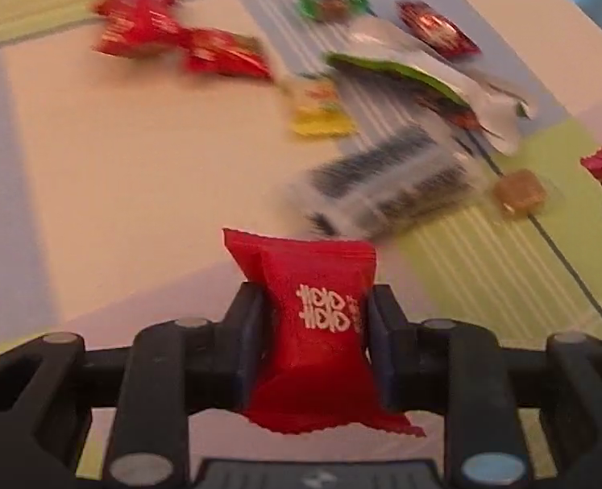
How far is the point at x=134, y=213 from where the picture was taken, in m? 0.259 metres, roughly.
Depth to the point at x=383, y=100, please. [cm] 31.8 centimetres.
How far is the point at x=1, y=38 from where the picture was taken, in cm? Maybe 30.2 centimetres.
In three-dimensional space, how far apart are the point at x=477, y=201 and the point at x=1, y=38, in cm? I get 27.8 centimetres.
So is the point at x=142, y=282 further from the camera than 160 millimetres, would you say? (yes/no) Yes
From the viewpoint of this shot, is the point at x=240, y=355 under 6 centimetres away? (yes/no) No
